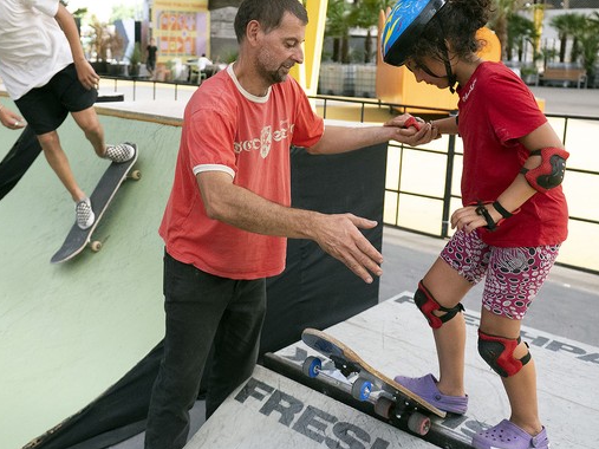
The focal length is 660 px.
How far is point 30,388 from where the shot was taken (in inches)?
133

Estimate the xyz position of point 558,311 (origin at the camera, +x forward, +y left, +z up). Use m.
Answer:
(4.79, -1.93, -0.65)

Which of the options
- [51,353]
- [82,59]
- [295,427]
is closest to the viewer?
[295,427]

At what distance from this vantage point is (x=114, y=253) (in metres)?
4.24

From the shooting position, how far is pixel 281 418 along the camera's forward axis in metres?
2.85

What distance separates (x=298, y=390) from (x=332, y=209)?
53.2 inches

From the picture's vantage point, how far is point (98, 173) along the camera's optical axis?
194 inches

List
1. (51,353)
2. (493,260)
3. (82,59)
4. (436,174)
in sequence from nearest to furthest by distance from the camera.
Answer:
(493,260) → (51,353) → (82,59) → (436,174)

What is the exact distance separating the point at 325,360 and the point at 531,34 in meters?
36.6

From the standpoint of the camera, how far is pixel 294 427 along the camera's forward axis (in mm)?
2808

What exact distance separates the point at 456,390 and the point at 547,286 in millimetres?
2938

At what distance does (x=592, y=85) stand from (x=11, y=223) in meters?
35.1

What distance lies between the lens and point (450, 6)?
2.24 meters

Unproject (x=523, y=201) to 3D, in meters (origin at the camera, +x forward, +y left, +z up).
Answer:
(2.13, -0.74, 0.08)

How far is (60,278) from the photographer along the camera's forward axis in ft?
14.0

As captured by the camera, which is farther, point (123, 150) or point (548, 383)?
point (123, 150)

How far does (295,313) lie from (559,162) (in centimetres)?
214

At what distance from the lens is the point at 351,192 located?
4163 millimetres

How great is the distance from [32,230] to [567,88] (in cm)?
3420

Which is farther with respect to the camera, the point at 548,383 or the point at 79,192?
the point at 79,192

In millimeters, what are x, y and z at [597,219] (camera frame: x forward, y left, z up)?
(7774, -3625, 65)

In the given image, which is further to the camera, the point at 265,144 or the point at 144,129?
the point at 144,129

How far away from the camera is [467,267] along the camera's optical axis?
255cm
